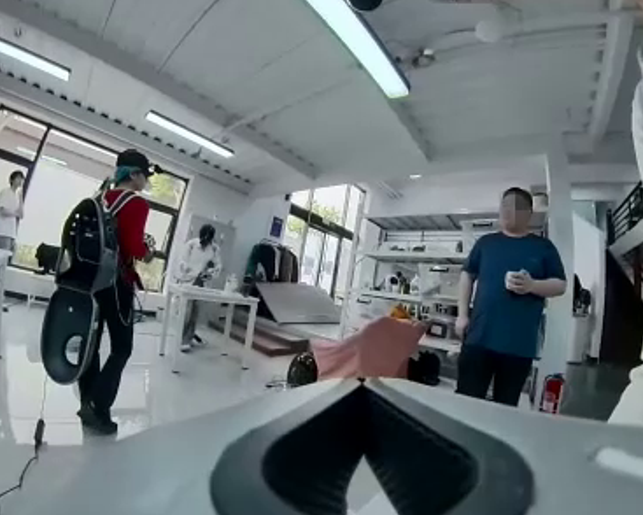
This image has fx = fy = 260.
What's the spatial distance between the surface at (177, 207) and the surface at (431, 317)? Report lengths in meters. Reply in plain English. As the crow flies, the surface at (177, 207) to the surface at (431, 317) is 4.65m.
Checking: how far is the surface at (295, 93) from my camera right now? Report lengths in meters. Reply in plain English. The surface at (295, 93) has a depth from the camera of 2.48m.
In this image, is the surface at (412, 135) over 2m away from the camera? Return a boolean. true
